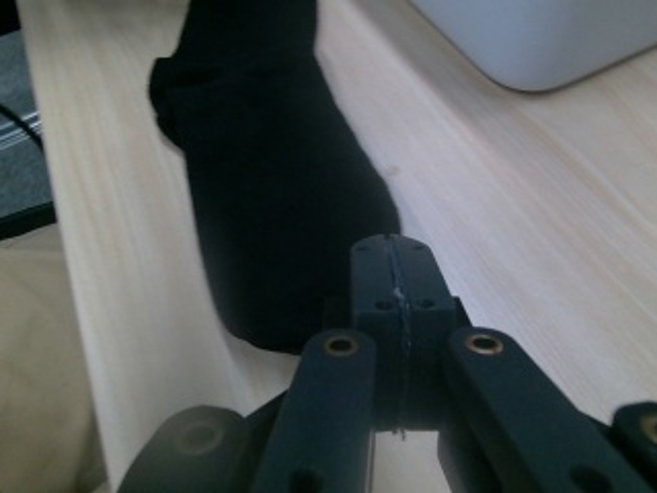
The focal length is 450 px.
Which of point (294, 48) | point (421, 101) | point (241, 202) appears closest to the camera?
point (241, 202)

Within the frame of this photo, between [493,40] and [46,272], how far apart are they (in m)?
0.31

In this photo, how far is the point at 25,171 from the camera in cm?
118.5

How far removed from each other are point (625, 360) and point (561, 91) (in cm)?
13.5

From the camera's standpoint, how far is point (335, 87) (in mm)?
238

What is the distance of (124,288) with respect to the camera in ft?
0.64

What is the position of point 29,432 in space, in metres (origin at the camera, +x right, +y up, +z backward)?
(-0.184, -0.115, -0.281)

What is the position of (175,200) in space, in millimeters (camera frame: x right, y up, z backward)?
(-72, 22, -214)

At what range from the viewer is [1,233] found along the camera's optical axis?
426 mm

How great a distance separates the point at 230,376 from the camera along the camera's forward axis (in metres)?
0.17

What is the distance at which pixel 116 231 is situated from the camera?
0.21 metres

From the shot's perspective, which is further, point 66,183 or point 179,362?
point 66,183

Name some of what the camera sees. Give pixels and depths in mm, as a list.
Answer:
- sock (274, 175): 202 mm

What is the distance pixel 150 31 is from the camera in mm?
279

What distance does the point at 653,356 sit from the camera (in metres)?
0.15

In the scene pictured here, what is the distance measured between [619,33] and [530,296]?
0.13 meters

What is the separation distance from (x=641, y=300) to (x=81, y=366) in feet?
1.03

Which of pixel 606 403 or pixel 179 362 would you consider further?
pixel 179 362
